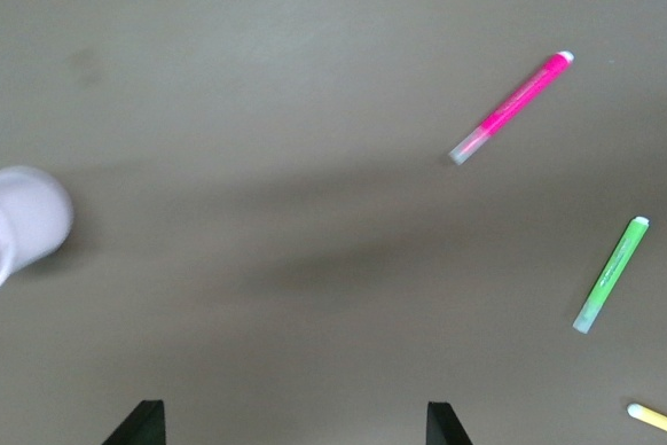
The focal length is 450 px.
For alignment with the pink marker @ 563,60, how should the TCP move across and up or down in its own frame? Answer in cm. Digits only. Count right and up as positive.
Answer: (22.1, 20.4)
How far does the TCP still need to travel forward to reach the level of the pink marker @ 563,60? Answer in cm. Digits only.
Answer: 24.6
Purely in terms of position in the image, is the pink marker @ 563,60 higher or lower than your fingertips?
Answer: higher
